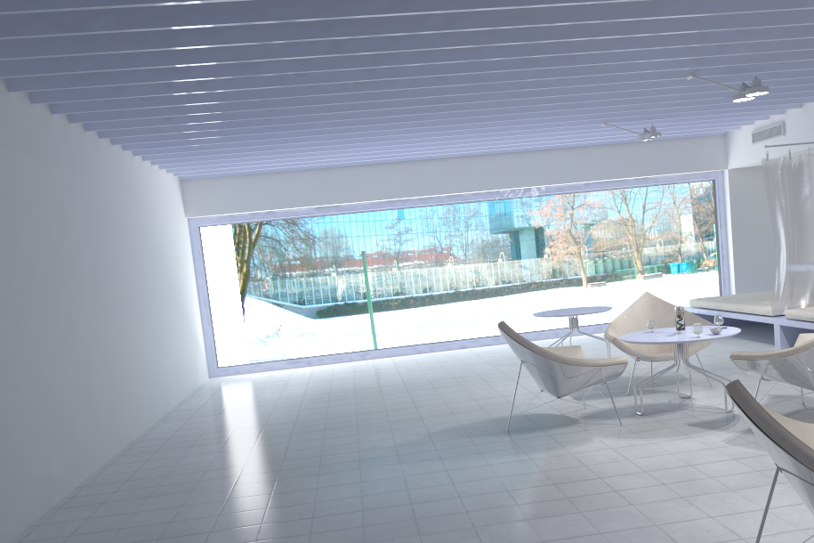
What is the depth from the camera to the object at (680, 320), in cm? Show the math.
Edge pixels: (679, 306), (680, 331)
True size across the view ~ 18.1 cm
Size in the image = sqrt((680 - 679)**2 + (331 - 306)**2) = 25 px
Focal length ~ 790 px
Depth = focal length * true size / size in the image = 790 * 18.1 / 25 = 572.0 cm
